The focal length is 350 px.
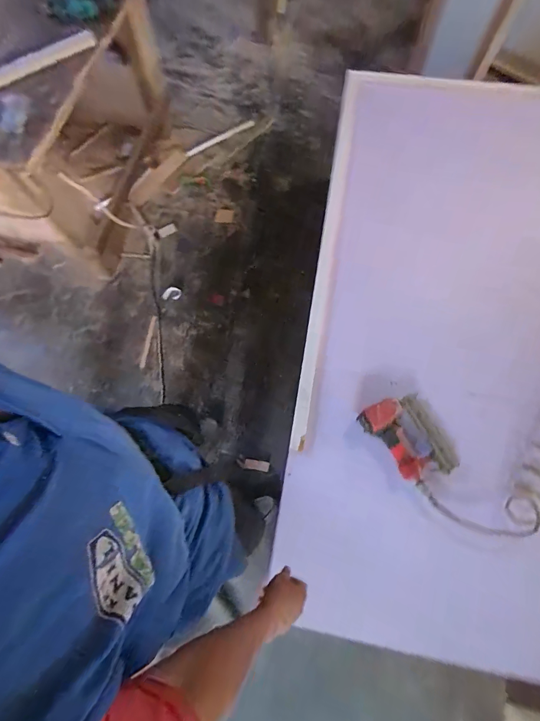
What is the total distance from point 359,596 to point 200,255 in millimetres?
1462

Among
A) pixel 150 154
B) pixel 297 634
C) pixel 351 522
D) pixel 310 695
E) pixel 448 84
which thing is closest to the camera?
pixel 351 522

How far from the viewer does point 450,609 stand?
79.6cm

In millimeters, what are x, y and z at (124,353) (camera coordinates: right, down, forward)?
(-635, -32, 1528)

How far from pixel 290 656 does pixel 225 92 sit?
293.8 centimetres

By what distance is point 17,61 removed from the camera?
98.0 cm

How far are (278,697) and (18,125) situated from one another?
2154mm

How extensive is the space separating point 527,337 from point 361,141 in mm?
1140

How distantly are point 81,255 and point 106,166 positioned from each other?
0.70 meters

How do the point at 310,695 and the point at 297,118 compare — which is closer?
the point at 310,695

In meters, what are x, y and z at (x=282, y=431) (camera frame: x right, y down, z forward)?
(0.049, 0.287, 1.419)

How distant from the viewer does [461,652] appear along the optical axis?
749 millimetres

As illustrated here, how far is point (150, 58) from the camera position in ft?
5.59

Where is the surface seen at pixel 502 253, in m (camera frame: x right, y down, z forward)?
(0.848, -0.390, 1.280)

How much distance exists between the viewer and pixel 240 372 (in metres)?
1.55

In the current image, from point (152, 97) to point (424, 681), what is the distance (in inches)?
119.48

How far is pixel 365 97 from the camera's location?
55.17 inches

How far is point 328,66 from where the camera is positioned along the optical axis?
77.77 inches

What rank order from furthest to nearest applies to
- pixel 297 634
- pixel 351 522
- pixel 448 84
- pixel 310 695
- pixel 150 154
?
pixel 150 154 → pixel 297 634 → pixel 310 695 → pixel 448 84 → pixel 351 522

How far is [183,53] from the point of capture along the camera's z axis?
2.13 meters

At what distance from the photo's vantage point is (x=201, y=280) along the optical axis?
5.435ft

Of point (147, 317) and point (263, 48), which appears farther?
point (263, 48)

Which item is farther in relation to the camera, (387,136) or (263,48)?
(263,48)
